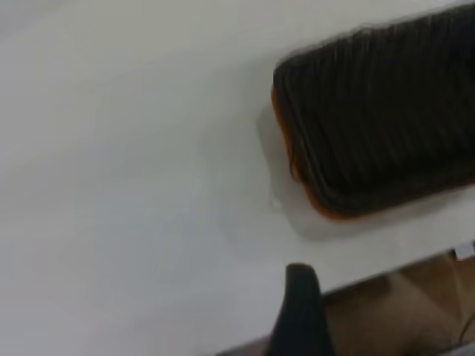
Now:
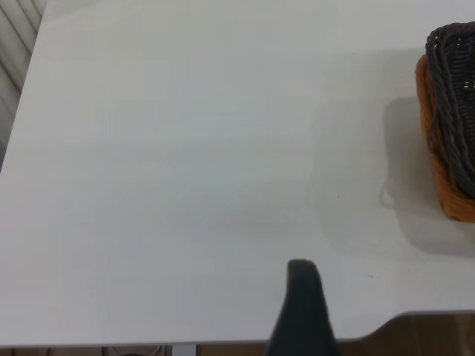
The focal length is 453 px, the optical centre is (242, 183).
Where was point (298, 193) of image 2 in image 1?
[201, 220]
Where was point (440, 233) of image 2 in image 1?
[322, 223]
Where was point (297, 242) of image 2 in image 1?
[210, 266]
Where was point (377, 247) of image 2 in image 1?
[276, 250]
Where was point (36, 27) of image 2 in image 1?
out of view
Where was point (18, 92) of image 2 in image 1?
out of view
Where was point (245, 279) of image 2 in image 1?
[174, 313]
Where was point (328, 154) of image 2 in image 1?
[217, 176]
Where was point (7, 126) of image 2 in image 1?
out of view
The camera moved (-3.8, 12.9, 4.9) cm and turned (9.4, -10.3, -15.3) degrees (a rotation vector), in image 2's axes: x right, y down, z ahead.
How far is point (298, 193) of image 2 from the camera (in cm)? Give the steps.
Same point in image 1: (201, 220)
Lens distortion: small
Without the rotation = (201, 220) rotated by (-9.4, 10.3, 15.3) degrees = (263, 294)
Shift in y = 294 - 193 = 101 px
Pixels from centre = 294 - 183 = 111 px
Depth = (focal length * move down - pixels from centre * move ahead) / shift = (453 * 12.9 - 111 * 4.9) / 101 = (5843.7 - 543.9) / 101 = 5299.8 / 101 = 52.5 cm
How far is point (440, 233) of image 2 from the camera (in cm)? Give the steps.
Same point in image 1: (322, 223)
Lens distortion: small
Without the rotation = (322, 223) rotated by (-9.4, 10.3, 15.3) degrees = (388, 336)
Shift in y = 336 - 233 = 103 px
Pixels from centre = 336 - 183 = 153 px
Depth = (focal length * move down - pixels from centre * move ahead) / shift = (453 * 12.9 - 153 * 4.9) / 103 = (5843.7 - 749.7) / 103 = 5094 / 103 = 49.5 cm
